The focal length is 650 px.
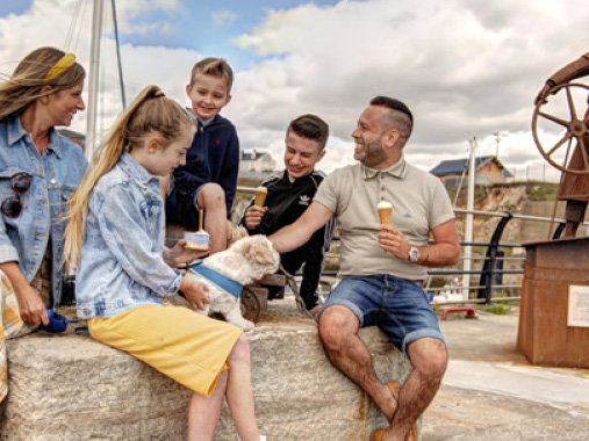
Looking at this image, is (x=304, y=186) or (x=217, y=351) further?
(x=304, y=186)

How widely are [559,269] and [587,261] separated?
216 mm

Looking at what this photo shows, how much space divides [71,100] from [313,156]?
1.40 meters

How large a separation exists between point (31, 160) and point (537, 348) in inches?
159

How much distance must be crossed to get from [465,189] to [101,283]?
50442 mm

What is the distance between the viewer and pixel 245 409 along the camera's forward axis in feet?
7.23

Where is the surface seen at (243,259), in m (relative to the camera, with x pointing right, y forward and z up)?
(-0.21, 2.65, -0.16)

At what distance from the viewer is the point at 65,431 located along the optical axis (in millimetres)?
2105

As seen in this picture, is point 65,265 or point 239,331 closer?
point 239,331

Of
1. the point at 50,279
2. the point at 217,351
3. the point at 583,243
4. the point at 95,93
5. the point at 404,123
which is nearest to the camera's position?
the point at 217,351

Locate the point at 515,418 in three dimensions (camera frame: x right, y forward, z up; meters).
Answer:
(1.18, 3.55, -1.06)

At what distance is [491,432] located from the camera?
326 cm

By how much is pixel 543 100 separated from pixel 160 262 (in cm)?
360

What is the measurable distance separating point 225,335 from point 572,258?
12.3ft

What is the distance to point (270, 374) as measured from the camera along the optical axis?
8.54ft

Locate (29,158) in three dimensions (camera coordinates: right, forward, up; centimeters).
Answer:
(-102, 249, 24)

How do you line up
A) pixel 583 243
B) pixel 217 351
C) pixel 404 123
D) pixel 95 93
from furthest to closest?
pixel 95 93 > pixel 583 243 > pixel 404 123 > pixel 217 351

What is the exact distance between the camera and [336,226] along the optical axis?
347 centimetres

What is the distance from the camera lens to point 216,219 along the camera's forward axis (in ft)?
9.90

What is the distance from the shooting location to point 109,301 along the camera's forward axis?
2221 millimetres

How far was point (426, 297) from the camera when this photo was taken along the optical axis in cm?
306

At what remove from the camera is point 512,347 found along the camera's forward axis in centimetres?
579

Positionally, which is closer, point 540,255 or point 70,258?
point 70,258
